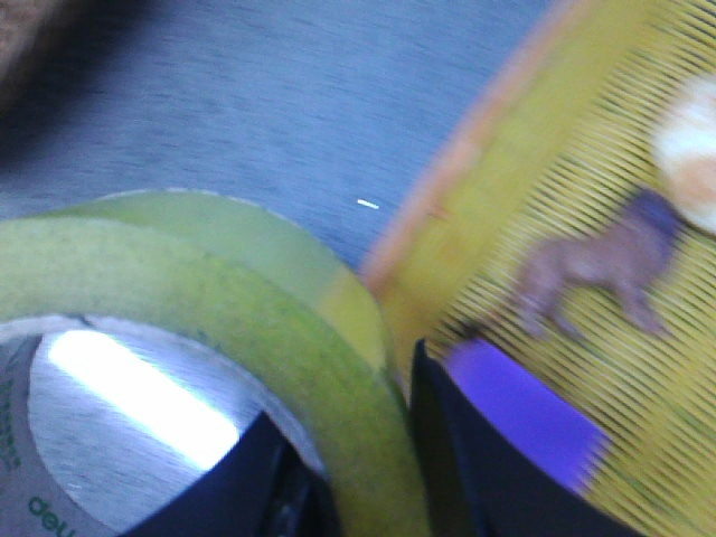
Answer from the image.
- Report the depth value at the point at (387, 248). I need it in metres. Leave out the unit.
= 0.257
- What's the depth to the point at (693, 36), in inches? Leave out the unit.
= 13.2
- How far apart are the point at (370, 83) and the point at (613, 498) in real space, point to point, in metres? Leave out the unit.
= 0.273
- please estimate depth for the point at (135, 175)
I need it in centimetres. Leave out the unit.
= 33.1
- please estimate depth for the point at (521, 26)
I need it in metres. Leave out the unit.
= 0.364
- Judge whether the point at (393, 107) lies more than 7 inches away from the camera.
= Yes.
